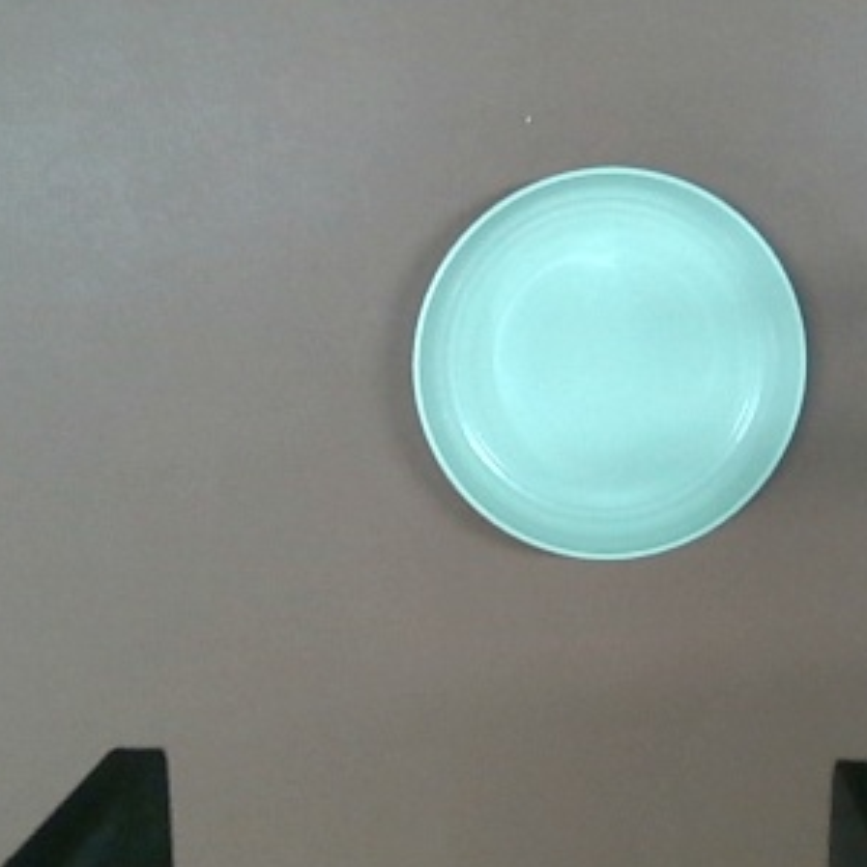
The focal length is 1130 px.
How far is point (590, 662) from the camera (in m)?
0.556
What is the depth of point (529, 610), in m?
0.553
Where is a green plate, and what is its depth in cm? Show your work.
Position in the image: (610, 343)
Edges: (610, 169), (610, 558)
Size in pixels = 558 − 169 = 389 px
Real size ≈ 18.1 cm
Distance = focal length × real size ÷ size in pixels = 1130 × 18.1 ÷ 389 = 52.6 cm
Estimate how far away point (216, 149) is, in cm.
51.8
